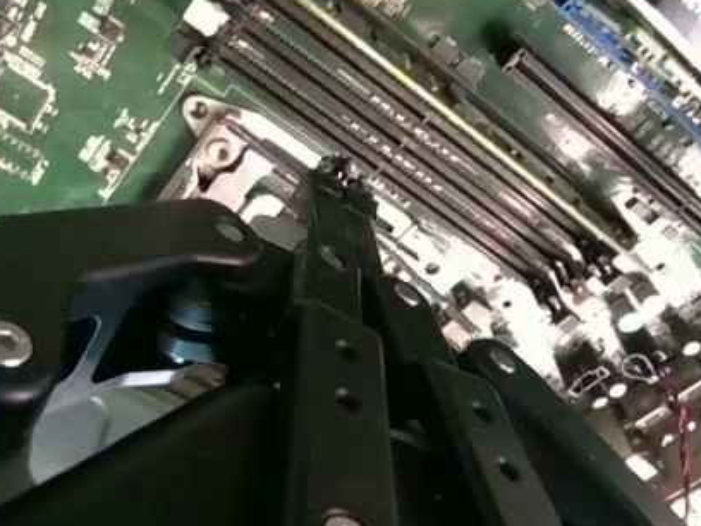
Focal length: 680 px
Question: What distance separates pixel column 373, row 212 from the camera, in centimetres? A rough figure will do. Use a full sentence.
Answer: The camera sees pixel column 373, row 212 at a depth of 15 centimetres.

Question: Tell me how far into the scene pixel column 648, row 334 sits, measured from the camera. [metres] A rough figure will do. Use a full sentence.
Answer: The camera sees pixel column 648, row 334 at a depth of 0.26 metres.

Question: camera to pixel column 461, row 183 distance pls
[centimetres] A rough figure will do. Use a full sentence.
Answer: Along the camera's viewing axis, pixel column 461, row 183 is 21 centimetres out.

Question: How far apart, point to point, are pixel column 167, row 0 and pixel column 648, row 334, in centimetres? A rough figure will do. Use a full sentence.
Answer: Taking depth into account, pixel column 167, row 0 and pixel column 648, row 334 are 20 centimetres apart.

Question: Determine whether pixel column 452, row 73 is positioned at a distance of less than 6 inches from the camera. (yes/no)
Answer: no

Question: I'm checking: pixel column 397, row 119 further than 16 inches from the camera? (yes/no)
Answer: no

